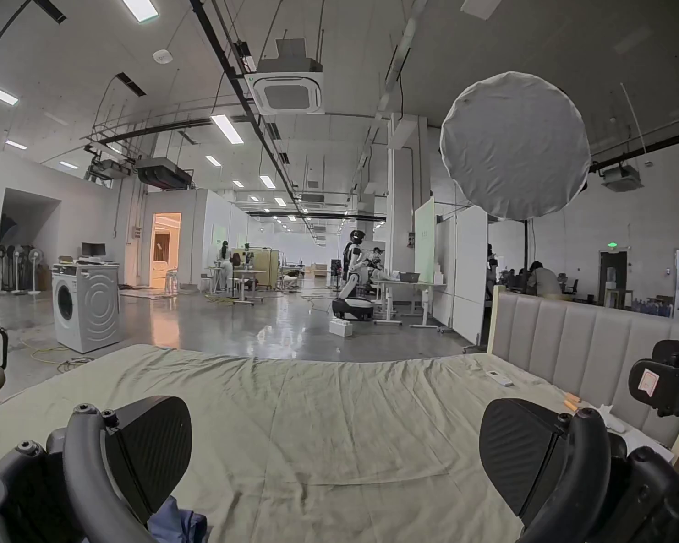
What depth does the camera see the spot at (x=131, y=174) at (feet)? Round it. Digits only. 19
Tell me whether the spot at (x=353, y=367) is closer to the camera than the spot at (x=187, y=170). yes
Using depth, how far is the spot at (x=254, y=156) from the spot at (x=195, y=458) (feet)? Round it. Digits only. 27
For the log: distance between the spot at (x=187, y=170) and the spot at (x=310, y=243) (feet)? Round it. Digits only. 15
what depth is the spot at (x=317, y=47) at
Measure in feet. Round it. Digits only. 13
